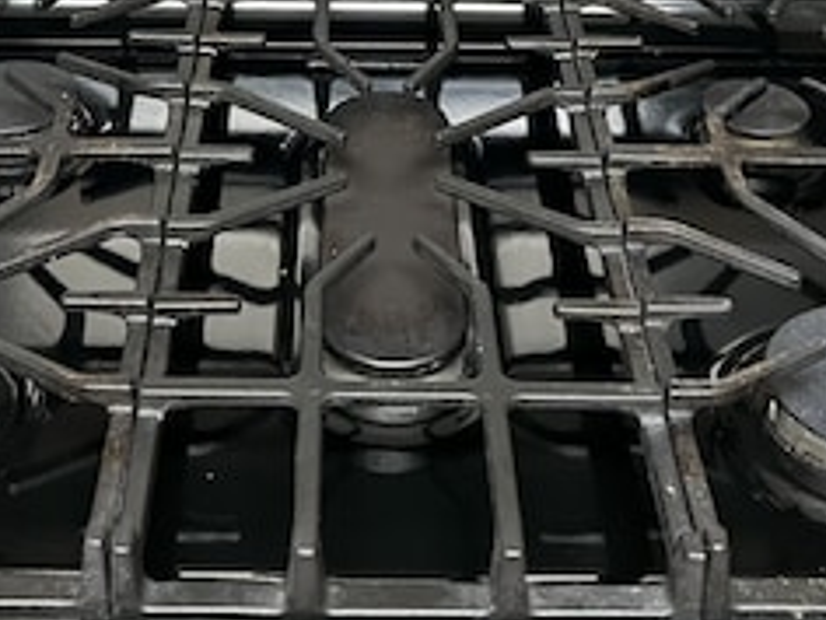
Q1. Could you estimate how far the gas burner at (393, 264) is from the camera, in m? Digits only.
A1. 1.5

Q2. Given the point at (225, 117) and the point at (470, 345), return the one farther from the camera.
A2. point at (225, 117)

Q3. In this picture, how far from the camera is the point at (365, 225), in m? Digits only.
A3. 1.5

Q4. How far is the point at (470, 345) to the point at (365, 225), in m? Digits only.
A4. 0.1

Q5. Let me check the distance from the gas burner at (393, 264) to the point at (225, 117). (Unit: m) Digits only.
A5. 0.2

